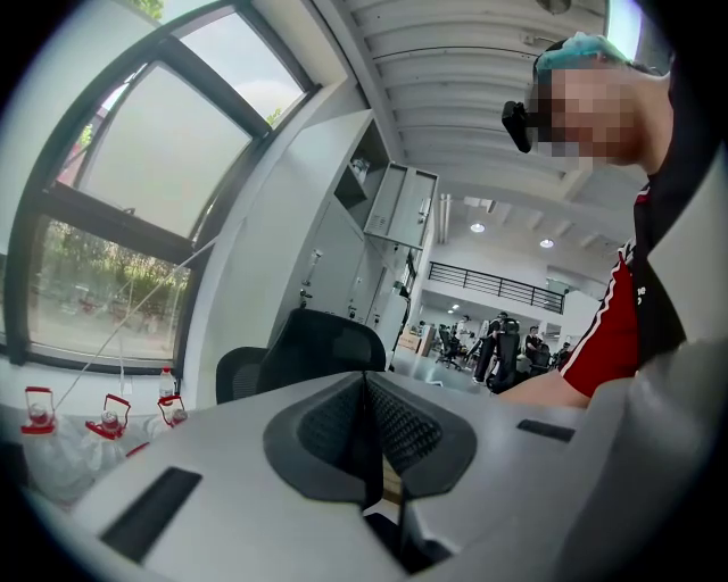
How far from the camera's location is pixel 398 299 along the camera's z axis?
4.770 feet

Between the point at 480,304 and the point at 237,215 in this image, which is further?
the point at 480,304

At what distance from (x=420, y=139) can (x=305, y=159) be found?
1.678 m

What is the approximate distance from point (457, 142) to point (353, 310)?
2.008 metres

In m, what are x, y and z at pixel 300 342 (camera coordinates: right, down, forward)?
(-0.151, 0.128, 0.382)

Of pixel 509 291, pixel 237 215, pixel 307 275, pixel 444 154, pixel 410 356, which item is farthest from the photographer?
pixel 509 291

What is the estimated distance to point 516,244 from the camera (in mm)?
5121

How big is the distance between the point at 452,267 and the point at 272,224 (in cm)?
658.5

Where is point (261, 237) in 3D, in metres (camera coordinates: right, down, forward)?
(-0.355, -0.177, 0.525)

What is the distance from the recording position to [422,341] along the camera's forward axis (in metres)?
4.966

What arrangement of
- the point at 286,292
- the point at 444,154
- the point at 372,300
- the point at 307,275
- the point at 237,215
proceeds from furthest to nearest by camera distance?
the point at 444,154 > the point at 372,300 > the point at 237,215 > the point at 307,275 > the point at 286,292

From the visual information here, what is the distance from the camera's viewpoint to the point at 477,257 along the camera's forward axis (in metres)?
5.669

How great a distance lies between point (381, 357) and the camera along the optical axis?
52.3 centimetres

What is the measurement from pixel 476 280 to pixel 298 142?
265.00 inches

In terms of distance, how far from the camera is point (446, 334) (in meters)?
4.214

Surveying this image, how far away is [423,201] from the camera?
2.386 ft

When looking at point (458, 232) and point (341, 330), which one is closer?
point (341, 330)

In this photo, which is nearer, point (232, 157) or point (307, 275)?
point (307, 275)

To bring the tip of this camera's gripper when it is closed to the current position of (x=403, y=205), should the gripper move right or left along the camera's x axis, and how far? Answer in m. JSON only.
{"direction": "right", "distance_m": 0.165}

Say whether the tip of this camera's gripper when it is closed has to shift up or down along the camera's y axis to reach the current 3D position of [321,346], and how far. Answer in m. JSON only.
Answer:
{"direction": "down", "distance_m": 0.095}

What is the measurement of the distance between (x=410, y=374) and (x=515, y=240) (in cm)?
632.2

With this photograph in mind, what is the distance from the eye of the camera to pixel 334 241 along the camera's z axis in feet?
1.799

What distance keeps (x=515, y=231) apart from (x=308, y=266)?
25.896 ft

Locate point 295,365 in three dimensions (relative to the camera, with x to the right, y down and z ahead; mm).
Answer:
(-166, 183, 373)

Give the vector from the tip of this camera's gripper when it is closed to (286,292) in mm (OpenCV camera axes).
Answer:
(-211, -43, 311)

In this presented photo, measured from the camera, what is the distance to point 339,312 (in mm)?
676

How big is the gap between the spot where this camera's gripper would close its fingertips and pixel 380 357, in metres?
0.446
